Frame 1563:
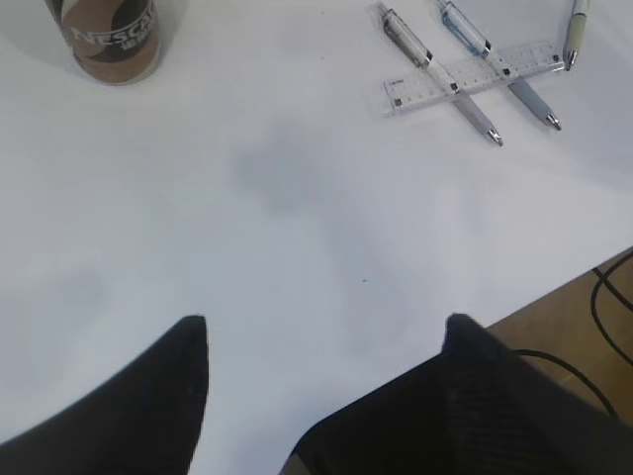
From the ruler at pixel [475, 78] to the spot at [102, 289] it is 318 mm.
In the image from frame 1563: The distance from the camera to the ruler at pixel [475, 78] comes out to 394 mm.
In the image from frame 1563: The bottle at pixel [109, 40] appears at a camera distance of 279 mm.
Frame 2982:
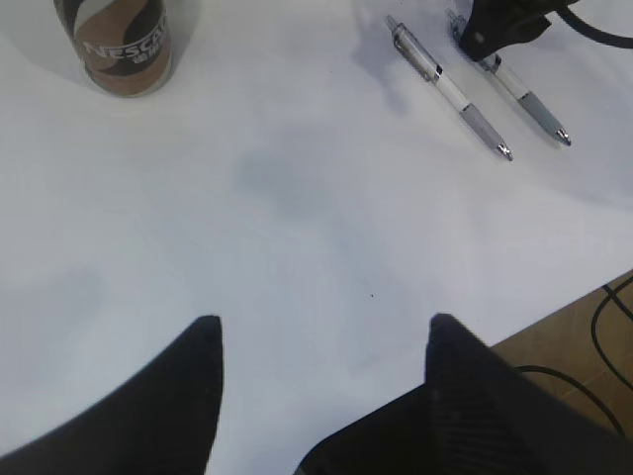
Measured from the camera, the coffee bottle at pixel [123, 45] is 272 mm away.
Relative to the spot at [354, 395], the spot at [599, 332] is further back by 878 mm.
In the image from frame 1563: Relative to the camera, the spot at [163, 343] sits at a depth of 101 mm.
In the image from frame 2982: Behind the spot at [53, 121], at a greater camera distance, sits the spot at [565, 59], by 99 mm.
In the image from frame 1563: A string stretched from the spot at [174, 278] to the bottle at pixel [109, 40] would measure 149 mm.
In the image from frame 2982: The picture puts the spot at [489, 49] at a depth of 372 mm.
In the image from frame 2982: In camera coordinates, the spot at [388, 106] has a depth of 376 mm.
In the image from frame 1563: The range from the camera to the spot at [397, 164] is 371 mm.
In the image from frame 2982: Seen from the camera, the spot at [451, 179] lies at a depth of 374 mm.
